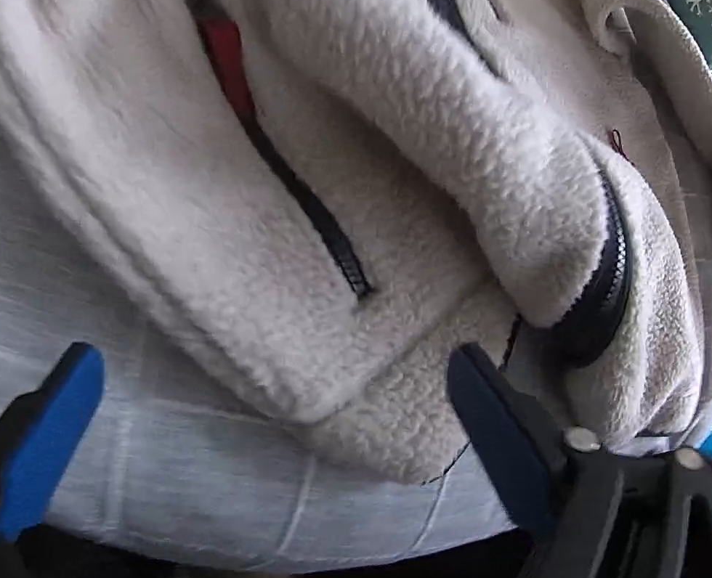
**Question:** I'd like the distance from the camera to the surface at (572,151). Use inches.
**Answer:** 6

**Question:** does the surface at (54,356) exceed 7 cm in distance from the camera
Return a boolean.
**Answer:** true

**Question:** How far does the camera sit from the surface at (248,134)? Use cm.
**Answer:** 15

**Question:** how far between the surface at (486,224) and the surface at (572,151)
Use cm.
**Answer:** 5

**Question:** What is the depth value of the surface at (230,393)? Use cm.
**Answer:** 15

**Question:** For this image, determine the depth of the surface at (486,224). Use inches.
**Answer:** 6

